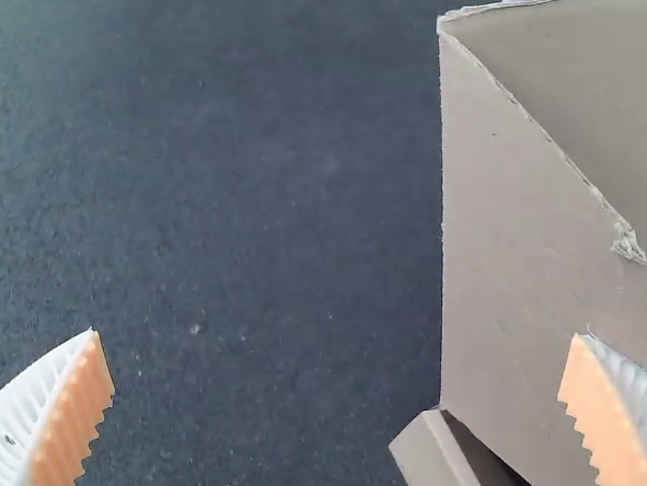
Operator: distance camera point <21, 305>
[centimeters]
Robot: around 28.7 centimetres
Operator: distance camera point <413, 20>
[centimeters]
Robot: around 41.1 centimetres
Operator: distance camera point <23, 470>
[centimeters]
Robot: around 8.2 centimetres
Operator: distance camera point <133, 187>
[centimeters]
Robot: around 32.7 centimetres
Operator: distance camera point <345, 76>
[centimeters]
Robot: around 37.7 centimetres
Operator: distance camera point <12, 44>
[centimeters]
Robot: around 38.8 centimetres
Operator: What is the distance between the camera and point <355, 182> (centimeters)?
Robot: around 33.6 centimetres
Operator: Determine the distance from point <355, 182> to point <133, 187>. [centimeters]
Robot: around 12.6 centimetres
